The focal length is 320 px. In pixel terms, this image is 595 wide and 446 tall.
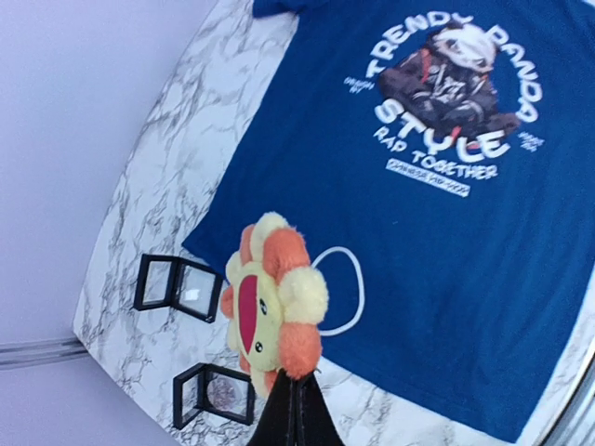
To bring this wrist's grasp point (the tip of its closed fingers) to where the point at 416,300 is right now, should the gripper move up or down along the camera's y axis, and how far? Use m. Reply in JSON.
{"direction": "down", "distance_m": 0.033}

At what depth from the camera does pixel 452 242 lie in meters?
0.301

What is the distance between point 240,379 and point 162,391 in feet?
0.488

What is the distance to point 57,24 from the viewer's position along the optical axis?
27.2 cm

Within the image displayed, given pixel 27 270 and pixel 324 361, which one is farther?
pixel 27 270

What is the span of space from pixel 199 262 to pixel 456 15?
47.6 centimetres

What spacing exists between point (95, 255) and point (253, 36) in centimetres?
44.8

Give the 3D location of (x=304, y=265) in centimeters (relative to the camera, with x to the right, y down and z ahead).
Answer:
(0.3, 1.4, 9.2)

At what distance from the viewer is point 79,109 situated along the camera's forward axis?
1.188ft

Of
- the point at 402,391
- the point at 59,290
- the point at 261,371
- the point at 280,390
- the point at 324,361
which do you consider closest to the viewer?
the point at 280,390

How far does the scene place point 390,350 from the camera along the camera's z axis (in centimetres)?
30.4

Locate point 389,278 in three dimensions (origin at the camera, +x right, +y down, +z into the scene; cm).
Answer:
(9.9, 6.3, 31.8)

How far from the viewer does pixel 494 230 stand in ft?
0.945

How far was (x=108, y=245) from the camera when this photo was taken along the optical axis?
0.465m

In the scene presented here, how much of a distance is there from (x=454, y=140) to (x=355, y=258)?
17.1 cm

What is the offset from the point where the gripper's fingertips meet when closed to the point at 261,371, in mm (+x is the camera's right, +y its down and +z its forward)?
(-12, -1, 6)

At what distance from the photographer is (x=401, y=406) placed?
11.49 inches

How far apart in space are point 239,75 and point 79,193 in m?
0.307

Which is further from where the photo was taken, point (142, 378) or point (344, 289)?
point (142, 378)

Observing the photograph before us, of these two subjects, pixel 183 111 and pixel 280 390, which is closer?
pixel 280 390

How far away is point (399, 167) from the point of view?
0.331 meters

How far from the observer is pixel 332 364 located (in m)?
0.324

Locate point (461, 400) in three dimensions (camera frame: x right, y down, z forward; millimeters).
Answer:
(179, 196, 269)

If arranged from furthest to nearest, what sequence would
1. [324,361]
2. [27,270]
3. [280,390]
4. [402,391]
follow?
[27,270]
[324,361]
[402,391]
[280,390]

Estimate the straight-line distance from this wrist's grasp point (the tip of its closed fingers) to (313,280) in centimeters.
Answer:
3.6

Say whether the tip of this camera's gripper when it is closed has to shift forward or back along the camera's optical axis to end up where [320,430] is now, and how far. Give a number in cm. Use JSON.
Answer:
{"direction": "back", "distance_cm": 3.3}

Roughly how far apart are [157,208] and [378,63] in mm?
364
